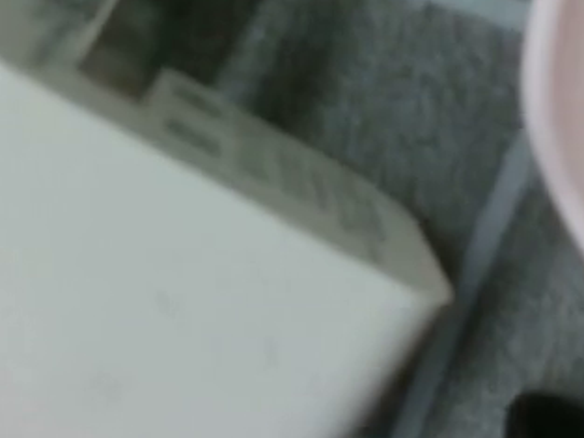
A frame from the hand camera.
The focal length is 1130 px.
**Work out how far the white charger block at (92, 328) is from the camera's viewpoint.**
80 mm

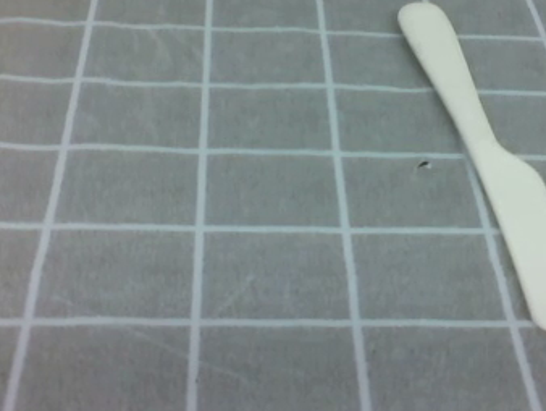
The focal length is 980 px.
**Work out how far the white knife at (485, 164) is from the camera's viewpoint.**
358 mm

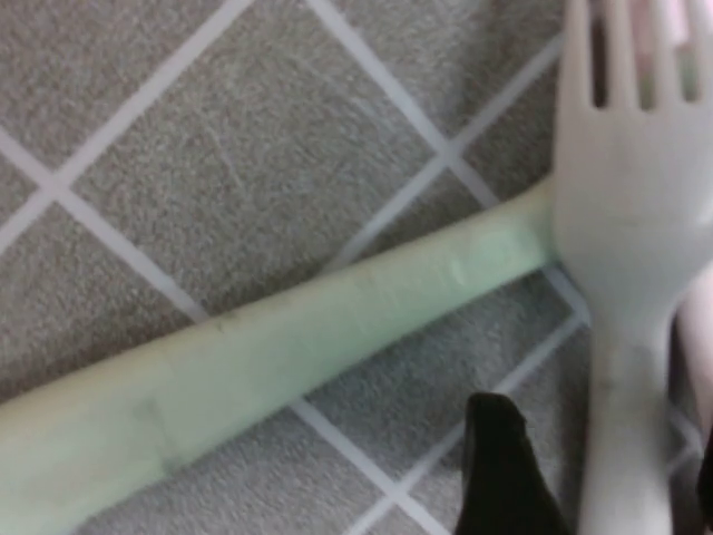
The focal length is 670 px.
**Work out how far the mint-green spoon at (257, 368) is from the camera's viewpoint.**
98 mm

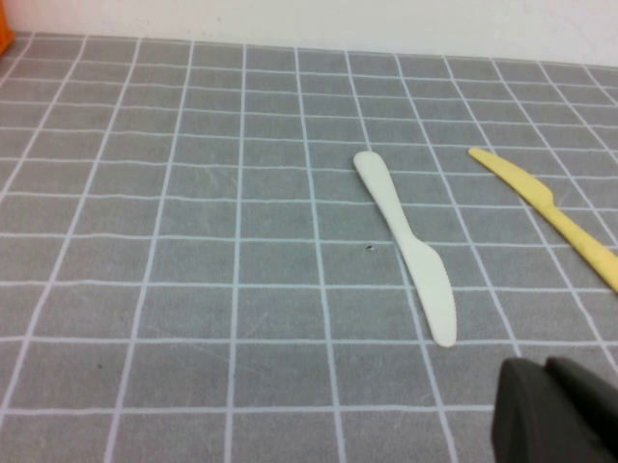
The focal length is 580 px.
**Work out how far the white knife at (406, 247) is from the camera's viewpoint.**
363 mm

